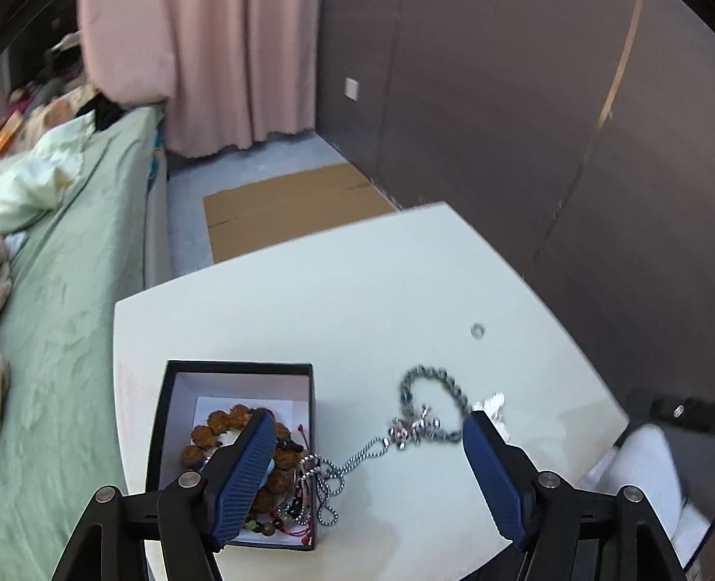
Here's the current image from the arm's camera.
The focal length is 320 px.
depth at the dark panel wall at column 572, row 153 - 49.6 centimetres
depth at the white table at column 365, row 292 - 31.3 centimetres
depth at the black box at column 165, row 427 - 16.7 centimetres
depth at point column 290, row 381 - 20.9 centimetres
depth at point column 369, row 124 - 115.5 centimetres
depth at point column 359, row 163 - 133.8 centimetres
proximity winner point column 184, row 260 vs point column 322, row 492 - point column 322, row 492
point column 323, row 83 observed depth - 136.3 centimetres
